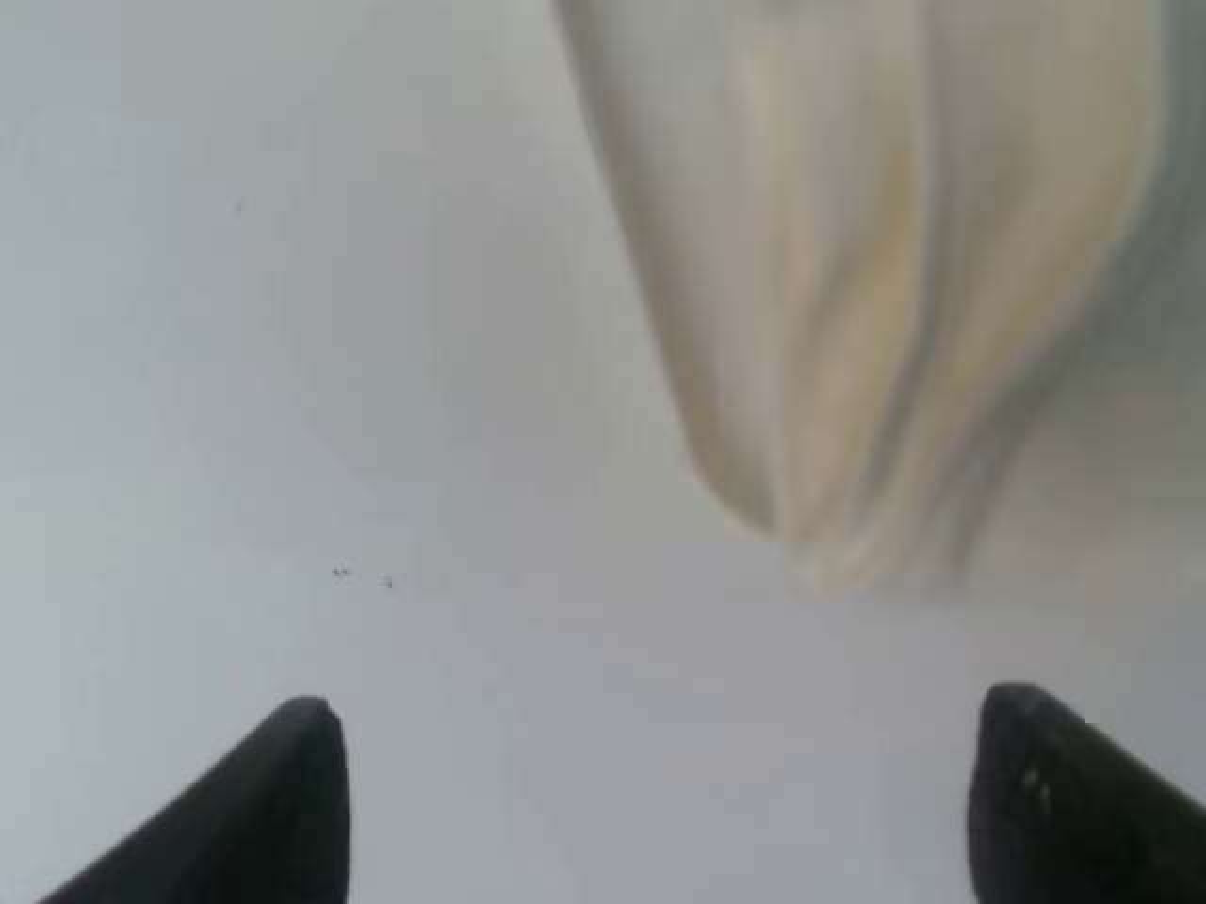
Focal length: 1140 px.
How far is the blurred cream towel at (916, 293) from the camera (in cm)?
22.5
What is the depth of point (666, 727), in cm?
22.4
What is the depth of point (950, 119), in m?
0.209
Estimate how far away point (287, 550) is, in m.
0.205
